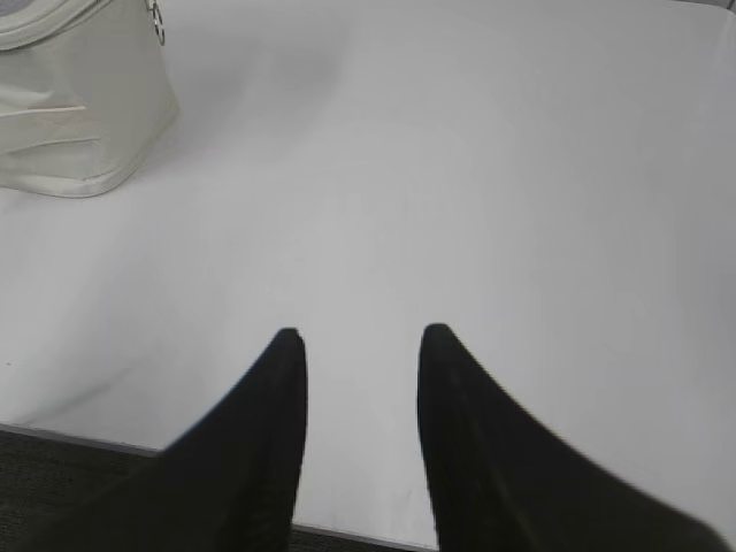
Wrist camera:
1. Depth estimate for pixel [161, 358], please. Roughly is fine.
34 cm
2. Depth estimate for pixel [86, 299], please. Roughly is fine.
37 cm
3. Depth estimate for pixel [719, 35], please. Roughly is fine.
52 cm
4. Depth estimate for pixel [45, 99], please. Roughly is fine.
34 cm
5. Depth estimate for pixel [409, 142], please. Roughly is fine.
44 cm
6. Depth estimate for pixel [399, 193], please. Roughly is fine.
41 cm
